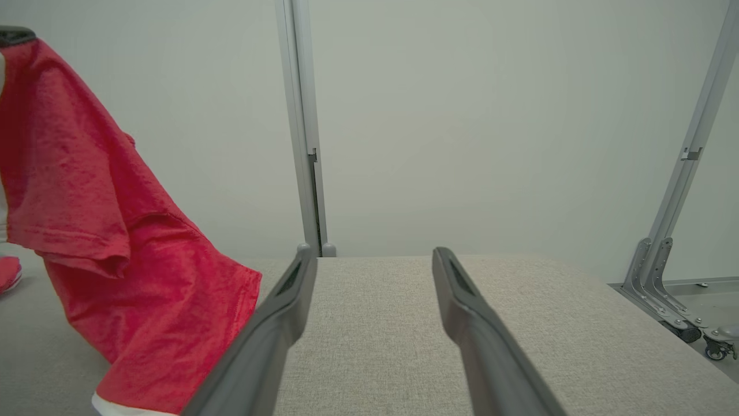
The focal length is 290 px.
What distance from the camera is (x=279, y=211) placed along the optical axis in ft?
2.540

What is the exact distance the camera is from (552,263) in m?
0.460

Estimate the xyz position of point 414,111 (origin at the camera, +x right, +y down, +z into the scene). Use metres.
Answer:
(0.117, -0.235, 0.683)

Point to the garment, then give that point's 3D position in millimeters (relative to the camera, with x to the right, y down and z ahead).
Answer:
(86, 202), at (-193, -5, 191)

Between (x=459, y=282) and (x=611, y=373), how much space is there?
10.74 inches

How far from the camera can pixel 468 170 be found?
28.87 inches

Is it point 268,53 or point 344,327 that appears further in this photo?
point 268,53

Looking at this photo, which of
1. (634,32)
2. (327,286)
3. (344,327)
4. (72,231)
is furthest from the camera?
(634,32)

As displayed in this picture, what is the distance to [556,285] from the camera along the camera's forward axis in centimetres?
38.8

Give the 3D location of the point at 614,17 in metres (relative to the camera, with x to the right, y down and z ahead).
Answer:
(0.564, -0.438, 0.610)

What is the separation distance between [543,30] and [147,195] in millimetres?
801

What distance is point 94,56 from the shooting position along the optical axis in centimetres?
63.2

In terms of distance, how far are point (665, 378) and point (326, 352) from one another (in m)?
0.308

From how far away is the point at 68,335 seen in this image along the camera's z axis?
0.293 metres

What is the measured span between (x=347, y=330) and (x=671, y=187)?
0.996 m

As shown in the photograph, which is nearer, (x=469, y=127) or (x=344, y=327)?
(x=344, y=327)

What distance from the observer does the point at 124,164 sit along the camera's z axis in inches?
8.49

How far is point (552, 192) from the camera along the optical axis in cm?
75.5
